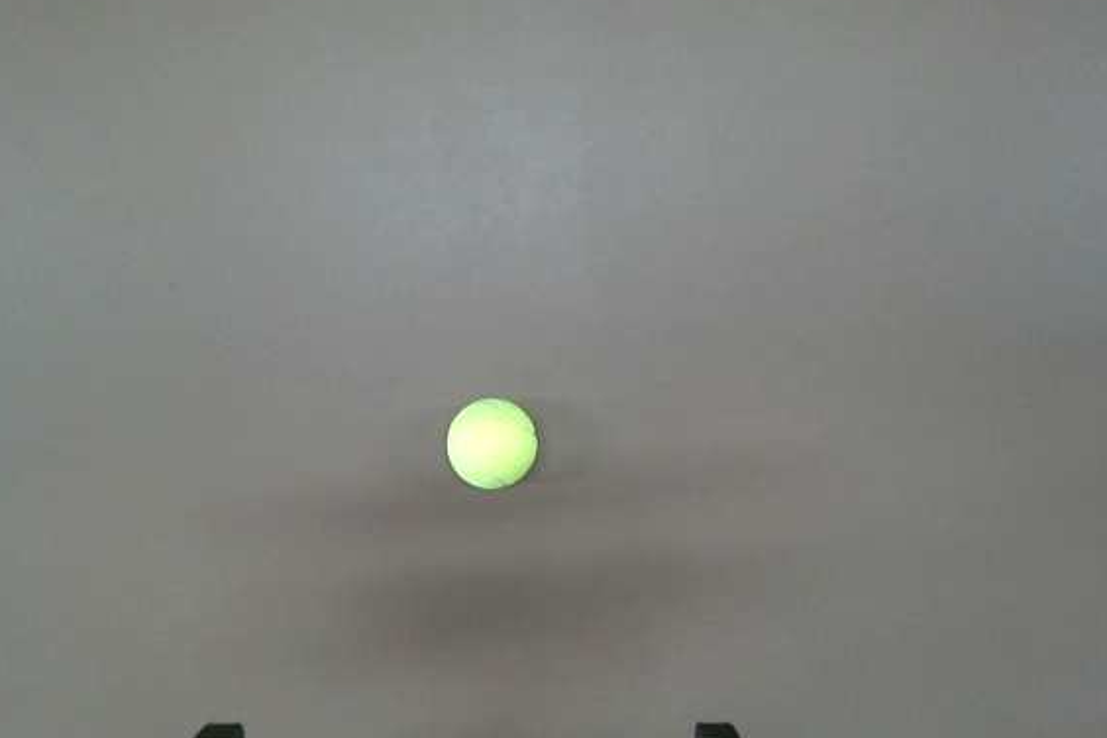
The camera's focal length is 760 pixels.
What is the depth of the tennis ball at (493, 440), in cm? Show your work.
True span ≈ 6.5 cm
Endpoints: (459, 475), (523, 411)
Apparent span = √((523 − 459)² + (475 − 411)²) = 91 px
Depth = focal length × true span / apparent span = 760 × 6.5 / 91 = 54.3 cm
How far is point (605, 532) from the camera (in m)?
0.604
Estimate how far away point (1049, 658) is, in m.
0.620
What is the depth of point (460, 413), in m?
0.588
